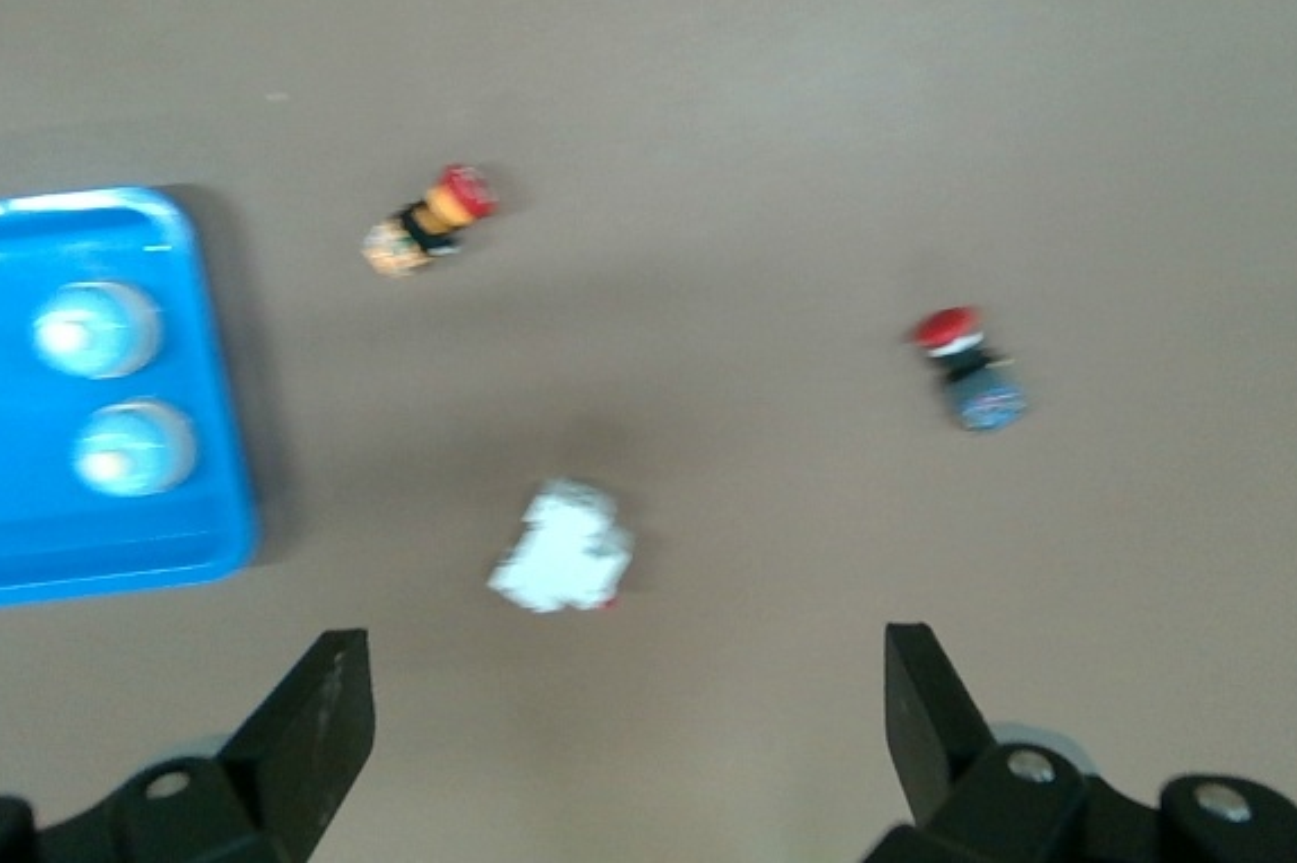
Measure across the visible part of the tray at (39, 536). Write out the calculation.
Physical span: about 26.4 cm
Opposite edges: (68, 195), (109, 590)
Span in pixels = sqrt((109 - 68)^2 + (590 - 195)^2) = 397 px
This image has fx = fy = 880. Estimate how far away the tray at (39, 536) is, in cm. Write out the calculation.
Depth = focal length * physical span / span in pixels = 880 * 26.4 / 397 = 58.5 cm
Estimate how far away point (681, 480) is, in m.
0.596
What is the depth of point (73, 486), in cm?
60.0
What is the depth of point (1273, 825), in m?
0.092
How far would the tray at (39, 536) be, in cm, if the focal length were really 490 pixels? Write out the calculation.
Depth = focal length * physical span / span in pixels = 490 * 26.4 / 397 = 32.6 cm
